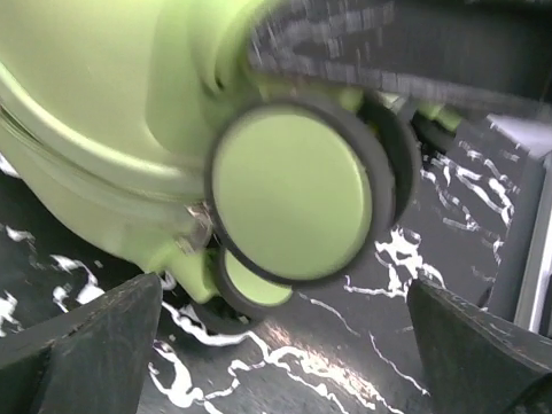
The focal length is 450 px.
<question>Pixel column 168, row 41 to pixel column 520, row 93, how far in inches? Answer in JSON.</question>
<answer>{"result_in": 3.9}</answer>
<question>How far does the camera sit from pixel column 152, row 16 in inches? Answer in JSON.</question>
<answer>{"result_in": 5.3}</answer>
<question>What margin of depth does pixel column 16, row 296 have over pixel column 257, row 172 in inches? Answer in JSON.</question>
<answer>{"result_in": 5.3}</answer>
<question>What distance separates pixel column 360, row 245 from pixel column 257, row 172 in inches? Answer in JSON.</question>
<answer>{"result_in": 1.3}</answer>
<question>What distance is pixel column 168, row 41 from the camera at in inches? Answer in JSON.</question>
<answer>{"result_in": 5.4}</answer>
